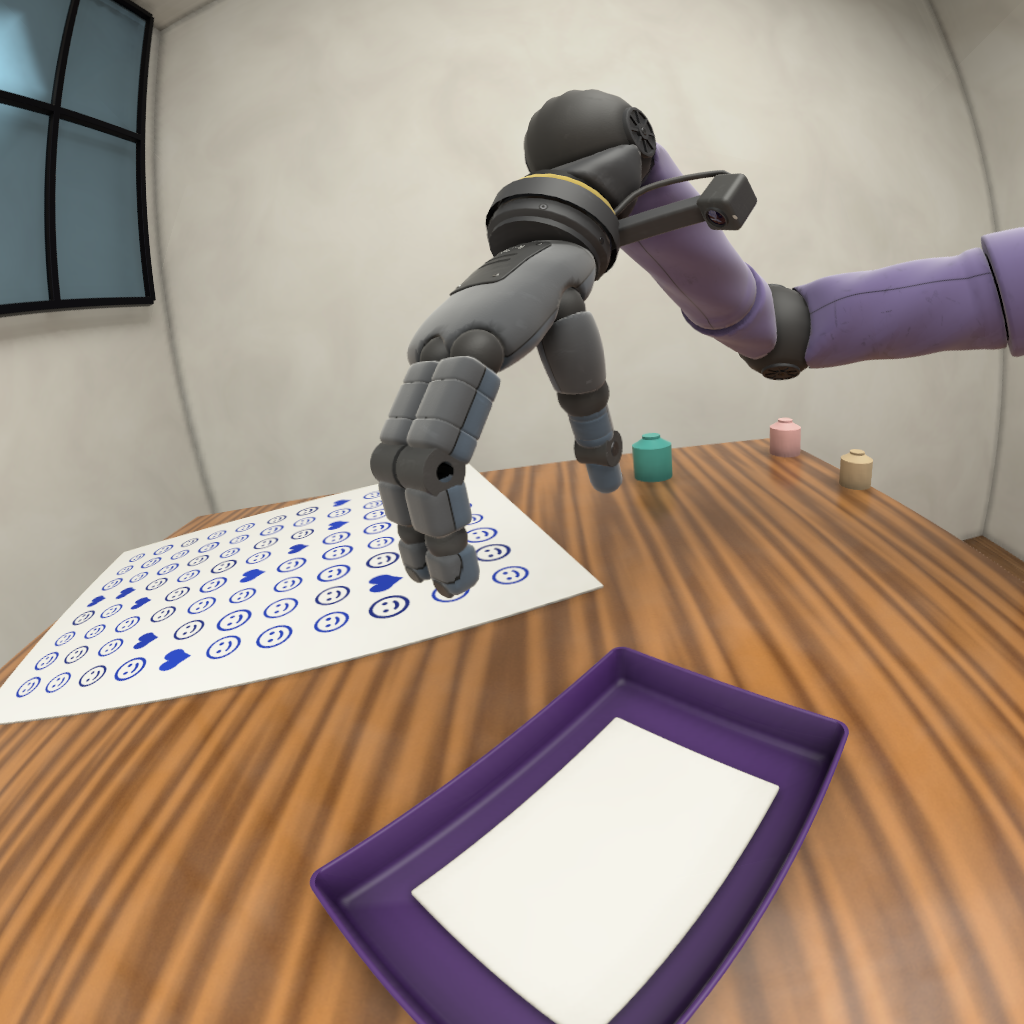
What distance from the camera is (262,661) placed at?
0.359 m

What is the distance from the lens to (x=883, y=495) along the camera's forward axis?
479mm

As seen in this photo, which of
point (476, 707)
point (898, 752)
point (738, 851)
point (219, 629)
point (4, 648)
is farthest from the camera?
point (4, 648)

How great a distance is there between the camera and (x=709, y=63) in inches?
38.22

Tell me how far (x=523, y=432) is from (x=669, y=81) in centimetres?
125.7

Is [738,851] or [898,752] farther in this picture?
[898,752]

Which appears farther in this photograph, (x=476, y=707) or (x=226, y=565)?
(x=226, y=565)

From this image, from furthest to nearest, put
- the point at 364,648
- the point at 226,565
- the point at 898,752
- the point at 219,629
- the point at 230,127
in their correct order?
the point at 230,127
the point at 226,565
the point at 219,629
the point at 364,648
the point at 898,752

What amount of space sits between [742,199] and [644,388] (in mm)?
1278

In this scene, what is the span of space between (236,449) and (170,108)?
138.9 cm

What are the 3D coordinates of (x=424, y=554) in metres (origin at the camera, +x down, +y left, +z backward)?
(0.015, 0.032, -0.172)

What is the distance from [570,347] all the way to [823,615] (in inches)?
11.36

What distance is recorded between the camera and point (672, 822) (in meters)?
0.183

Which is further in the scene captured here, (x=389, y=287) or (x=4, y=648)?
(x=389, y=287)

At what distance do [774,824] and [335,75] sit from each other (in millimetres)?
1888

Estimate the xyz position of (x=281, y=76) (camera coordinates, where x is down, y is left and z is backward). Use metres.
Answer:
(-1.447, 0.766, -1.003)

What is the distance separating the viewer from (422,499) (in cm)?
14.8

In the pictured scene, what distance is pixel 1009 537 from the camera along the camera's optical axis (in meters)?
1.329

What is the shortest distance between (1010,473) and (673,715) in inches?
92.61

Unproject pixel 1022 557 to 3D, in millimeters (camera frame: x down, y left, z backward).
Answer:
(198, -2226, -1246)

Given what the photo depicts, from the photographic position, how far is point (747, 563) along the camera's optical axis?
1.322 ft

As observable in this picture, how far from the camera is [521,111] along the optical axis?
1083 millimetres

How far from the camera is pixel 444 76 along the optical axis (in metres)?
1.035
